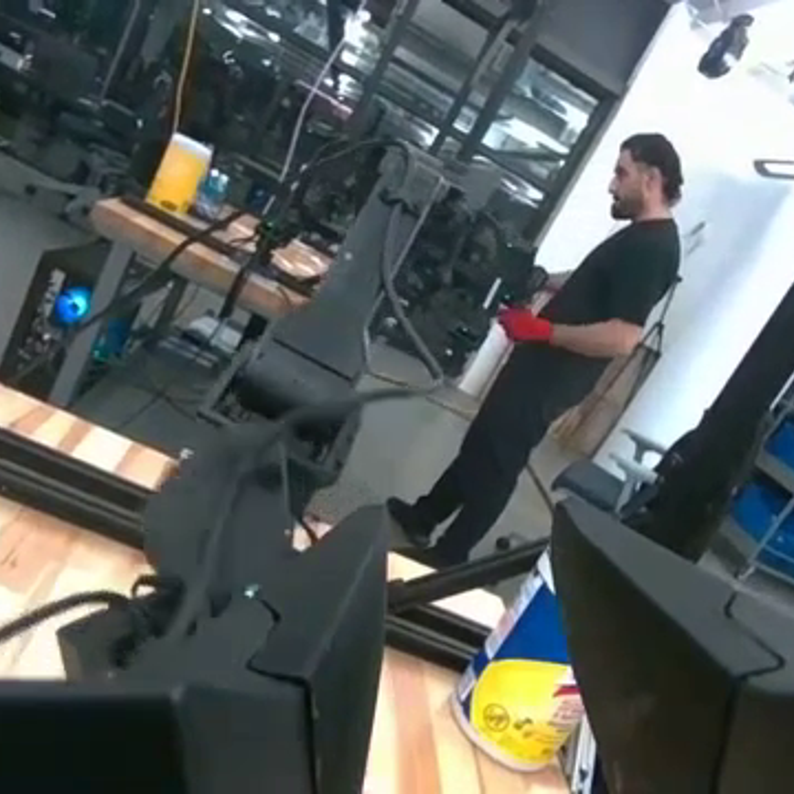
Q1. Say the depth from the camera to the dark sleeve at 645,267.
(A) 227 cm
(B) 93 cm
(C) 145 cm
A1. (A) 227 cm

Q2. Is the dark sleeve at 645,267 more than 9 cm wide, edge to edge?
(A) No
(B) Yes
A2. (B) Yes

